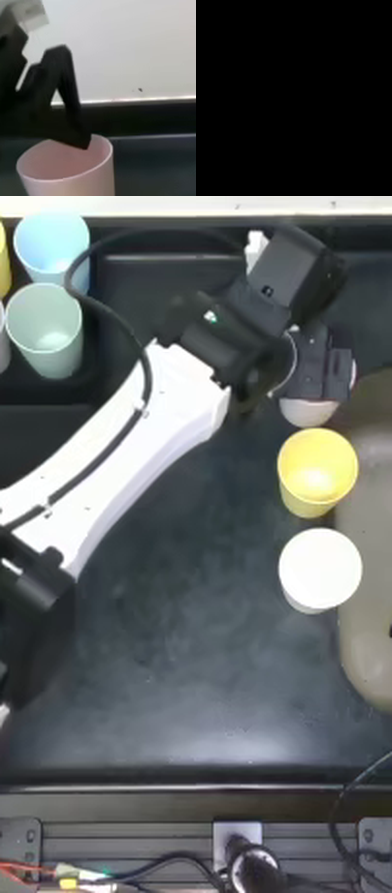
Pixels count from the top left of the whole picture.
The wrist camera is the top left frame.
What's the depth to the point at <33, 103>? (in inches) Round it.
10 in.
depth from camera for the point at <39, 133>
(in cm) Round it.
27 cm.
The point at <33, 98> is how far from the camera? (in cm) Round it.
27 cm.
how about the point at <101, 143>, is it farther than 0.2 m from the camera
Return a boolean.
True
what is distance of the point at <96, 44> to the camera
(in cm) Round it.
51 cm.
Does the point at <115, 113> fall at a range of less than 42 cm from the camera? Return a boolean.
False
